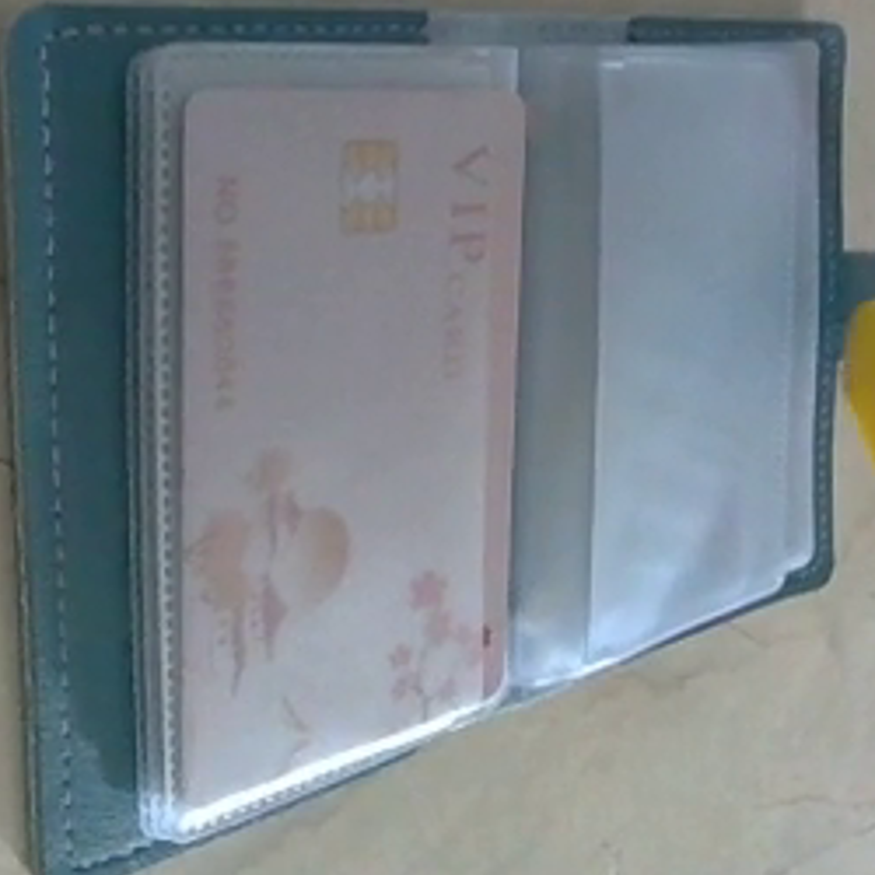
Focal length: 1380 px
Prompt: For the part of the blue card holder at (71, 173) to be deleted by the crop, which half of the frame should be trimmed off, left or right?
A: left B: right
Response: A

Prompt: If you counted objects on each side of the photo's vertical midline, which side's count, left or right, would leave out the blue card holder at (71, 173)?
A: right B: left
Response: A

